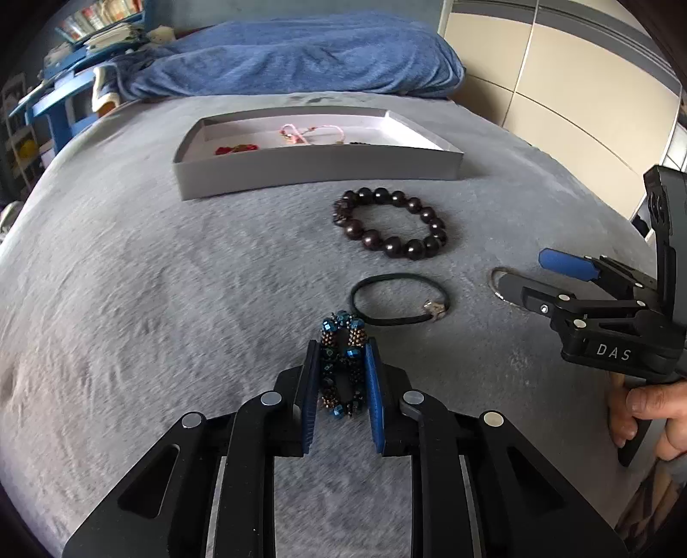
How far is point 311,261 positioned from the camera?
163mm

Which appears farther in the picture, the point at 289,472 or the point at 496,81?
the point at 496,81

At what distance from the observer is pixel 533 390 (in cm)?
11.5

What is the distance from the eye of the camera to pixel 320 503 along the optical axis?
0.08 metres

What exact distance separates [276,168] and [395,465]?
0.712ft

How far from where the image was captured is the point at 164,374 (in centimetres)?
10.3

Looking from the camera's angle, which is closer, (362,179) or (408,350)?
(408,350)

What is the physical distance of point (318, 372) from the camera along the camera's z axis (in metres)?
0.10

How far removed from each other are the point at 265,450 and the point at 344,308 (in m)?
0.09

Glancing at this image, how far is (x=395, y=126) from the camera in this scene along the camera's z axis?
35.5 centimetres

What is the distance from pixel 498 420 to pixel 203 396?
0.12 meters

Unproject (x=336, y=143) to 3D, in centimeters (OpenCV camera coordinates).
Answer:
(-0.9, -17.1, 28.9)

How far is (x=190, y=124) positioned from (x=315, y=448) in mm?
517

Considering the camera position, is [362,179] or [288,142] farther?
[288,142]

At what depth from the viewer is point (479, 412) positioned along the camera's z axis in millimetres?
108

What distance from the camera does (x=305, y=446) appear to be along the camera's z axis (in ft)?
0.22

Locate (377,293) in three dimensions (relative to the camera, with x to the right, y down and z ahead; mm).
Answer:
(19, 6, 152)

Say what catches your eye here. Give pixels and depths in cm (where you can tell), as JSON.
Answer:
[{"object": "dark wooden bead bracelet", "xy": [393, 246]}, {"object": "blue beaded bracelet", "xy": [343, 369]}, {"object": "black cord bracelet", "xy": [395, 321]}, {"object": "grey tray", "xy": [317, 171], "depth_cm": 21.6}]
